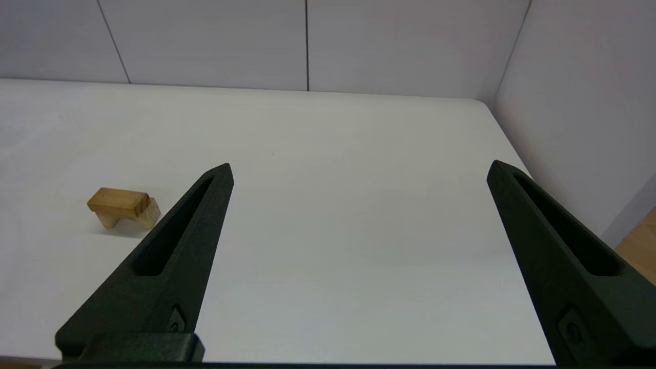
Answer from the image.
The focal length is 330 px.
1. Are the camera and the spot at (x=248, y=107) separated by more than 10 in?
yes
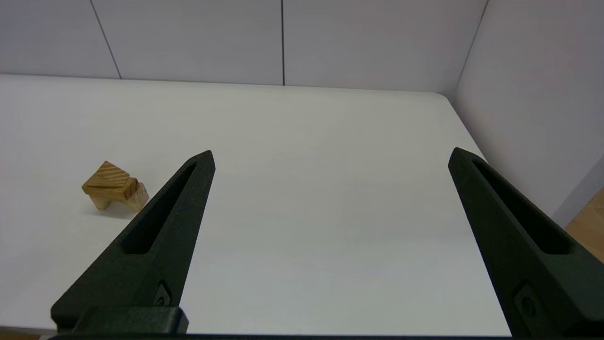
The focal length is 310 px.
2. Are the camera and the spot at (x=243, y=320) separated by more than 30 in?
no
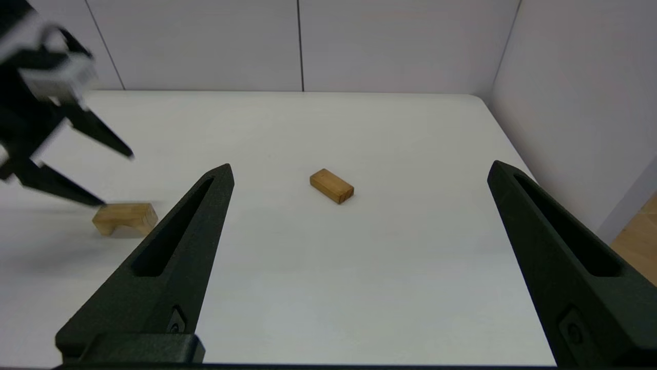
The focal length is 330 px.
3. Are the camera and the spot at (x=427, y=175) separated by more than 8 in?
yes
